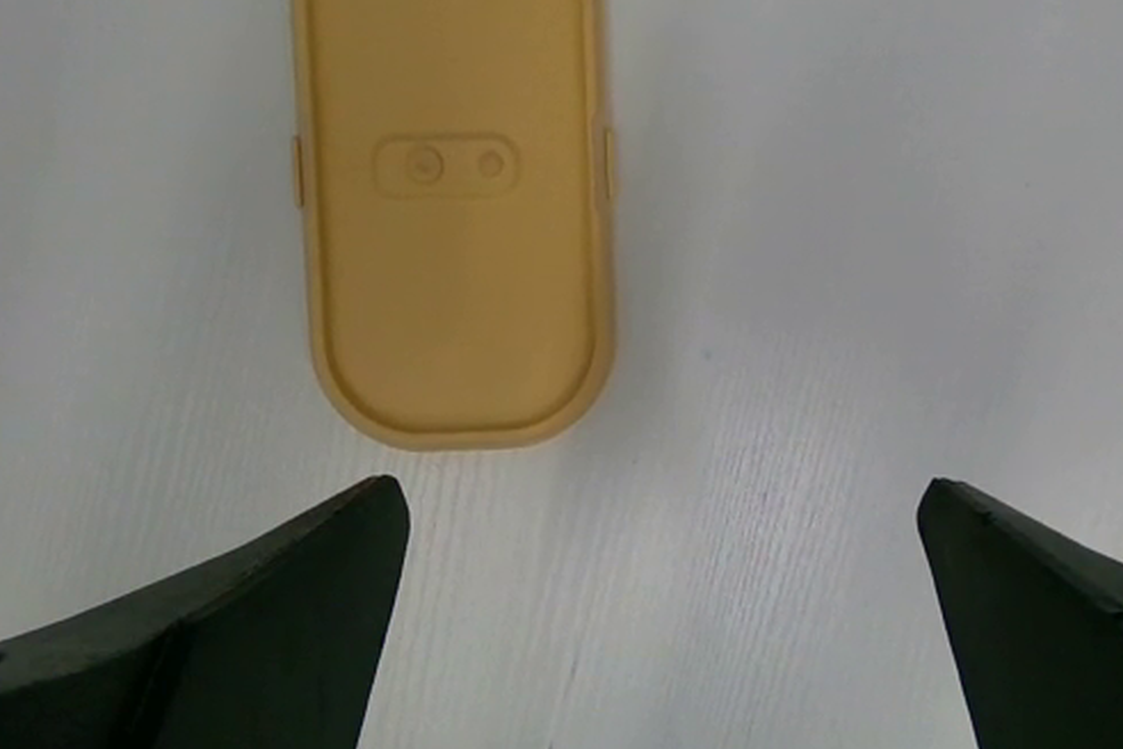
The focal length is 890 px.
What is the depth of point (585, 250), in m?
0.297
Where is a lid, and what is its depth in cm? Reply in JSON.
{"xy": [453, 115], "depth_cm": 29.0}
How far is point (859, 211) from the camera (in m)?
0.308
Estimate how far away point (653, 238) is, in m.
0.304
